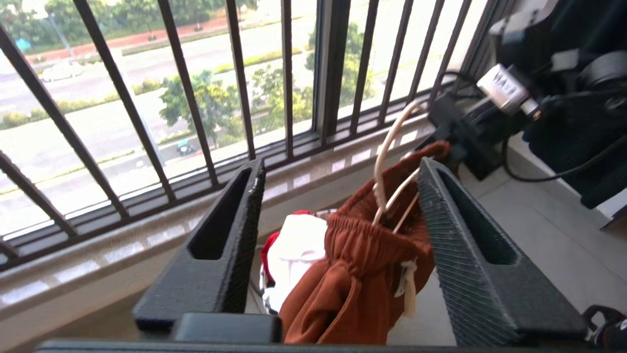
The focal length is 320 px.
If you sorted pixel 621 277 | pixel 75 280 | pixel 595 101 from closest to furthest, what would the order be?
1. pixel 595 101
2. pixel 75 280
3. pixel 621 277

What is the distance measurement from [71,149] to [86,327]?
0.604 m

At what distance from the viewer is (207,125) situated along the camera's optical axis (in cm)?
90.5

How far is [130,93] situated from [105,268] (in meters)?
0.490

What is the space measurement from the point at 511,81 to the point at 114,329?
1216mm

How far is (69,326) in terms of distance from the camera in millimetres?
978

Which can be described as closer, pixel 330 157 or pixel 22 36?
pixel 22 36

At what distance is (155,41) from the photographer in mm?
693

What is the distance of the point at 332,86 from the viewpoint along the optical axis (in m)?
1.007

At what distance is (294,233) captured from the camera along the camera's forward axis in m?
0.755

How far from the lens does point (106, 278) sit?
918 mm

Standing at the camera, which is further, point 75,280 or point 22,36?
point 75,280

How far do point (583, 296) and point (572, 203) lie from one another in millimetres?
451

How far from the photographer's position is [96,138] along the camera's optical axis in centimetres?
78.3

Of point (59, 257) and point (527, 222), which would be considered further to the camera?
point (527, 222)

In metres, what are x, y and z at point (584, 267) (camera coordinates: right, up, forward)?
(0.999, -0.310, 1.152)

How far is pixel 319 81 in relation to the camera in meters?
1.000

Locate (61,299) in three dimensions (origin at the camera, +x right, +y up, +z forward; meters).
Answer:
(-0.709, -0.327, 0.887)

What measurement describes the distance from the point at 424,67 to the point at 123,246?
1.195m

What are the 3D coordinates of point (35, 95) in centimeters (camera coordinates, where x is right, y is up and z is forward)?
(-56.9, 17.9, 64.3)

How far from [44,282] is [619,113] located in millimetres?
1186

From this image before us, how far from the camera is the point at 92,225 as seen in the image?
0.888 meters

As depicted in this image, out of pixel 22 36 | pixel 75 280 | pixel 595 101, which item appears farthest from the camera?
pixel 75 280
